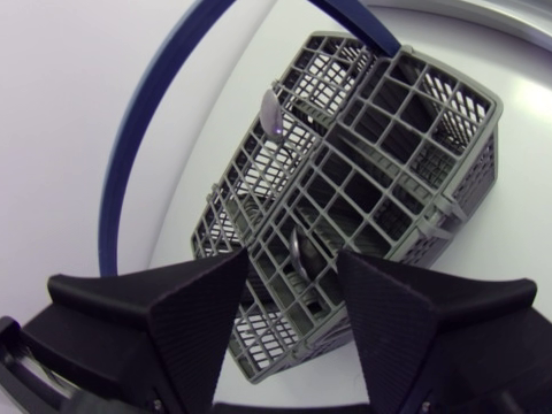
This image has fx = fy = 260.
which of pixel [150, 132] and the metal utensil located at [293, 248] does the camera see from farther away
pixel [150, 132]
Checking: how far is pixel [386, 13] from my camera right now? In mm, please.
approx. 245 mm
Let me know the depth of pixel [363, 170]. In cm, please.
approx. 11.9 cm
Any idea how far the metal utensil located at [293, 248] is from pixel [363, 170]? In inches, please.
approx. 2.1 in
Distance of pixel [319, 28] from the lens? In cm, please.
approx. 33.6 cm
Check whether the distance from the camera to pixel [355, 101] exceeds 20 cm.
no
